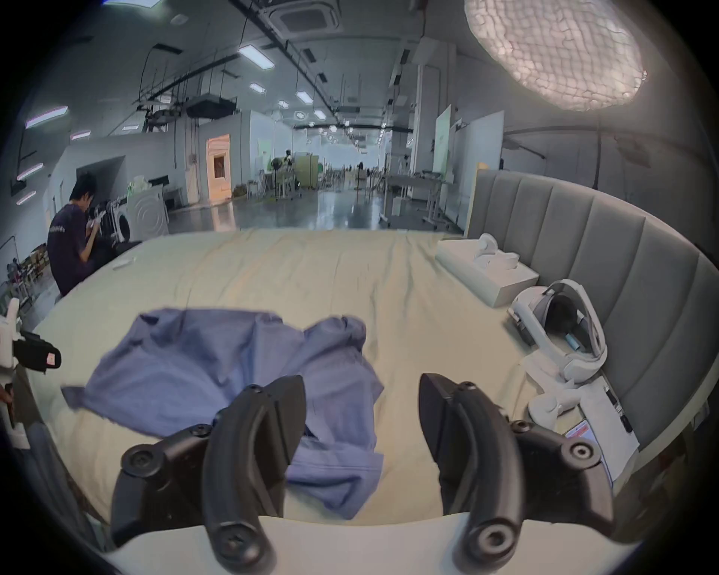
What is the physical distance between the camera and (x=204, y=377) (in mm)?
262

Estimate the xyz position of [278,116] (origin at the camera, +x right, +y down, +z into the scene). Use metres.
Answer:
(-2.802, -5.934, 5.457)

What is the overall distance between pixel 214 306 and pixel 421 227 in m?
3.143

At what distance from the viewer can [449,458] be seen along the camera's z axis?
6.2 cm

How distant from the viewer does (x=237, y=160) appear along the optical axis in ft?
17.972

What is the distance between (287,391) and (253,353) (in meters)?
0.222

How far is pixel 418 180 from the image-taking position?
2.827m

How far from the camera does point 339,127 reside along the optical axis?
18.808 feet

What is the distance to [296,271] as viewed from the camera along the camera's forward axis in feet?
1.906

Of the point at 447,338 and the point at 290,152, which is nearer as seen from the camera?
the point at 447,338

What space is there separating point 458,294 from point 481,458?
0.513m

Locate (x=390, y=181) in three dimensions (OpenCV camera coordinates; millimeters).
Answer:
(456, -1535, 2823)

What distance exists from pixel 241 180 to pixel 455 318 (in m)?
7.663

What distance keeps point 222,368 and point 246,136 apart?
307.42 inches

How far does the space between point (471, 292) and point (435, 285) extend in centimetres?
10.0

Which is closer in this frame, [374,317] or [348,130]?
[374,317]

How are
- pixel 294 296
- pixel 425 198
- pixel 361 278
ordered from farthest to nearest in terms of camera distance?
1. pixel 425 198
2. pixel 361 278
3. pixel 294 296

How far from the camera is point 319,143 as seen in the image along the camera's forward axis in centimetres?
599.6

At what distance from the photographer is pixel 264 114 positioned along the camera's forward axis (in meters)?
5.259

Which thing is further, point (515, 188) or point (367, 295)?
point (515, 188)

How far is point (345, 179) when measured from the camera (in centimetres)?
620.5

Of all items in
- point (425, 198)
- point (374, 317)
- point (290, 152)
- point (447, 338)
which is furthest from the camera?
point (290, 152)

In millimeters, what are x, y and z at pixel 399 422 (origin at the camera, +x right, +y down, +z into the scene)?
(51, 174, 238)
